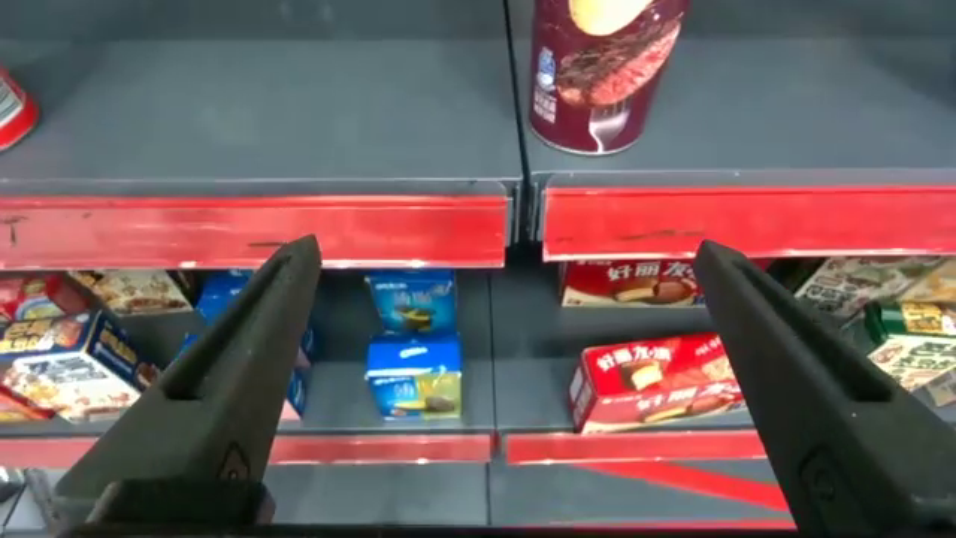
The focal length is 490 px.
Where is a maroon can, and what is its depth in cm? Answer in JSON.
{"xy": [605, 39], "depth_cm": 21.6}
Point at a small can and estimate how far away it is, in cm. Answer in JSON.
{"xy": [27, 112], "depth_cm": 27.1}
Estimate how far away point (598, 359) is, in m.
0.512
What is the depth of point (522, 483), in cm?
84.0
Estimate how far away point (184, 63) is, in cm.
31.5
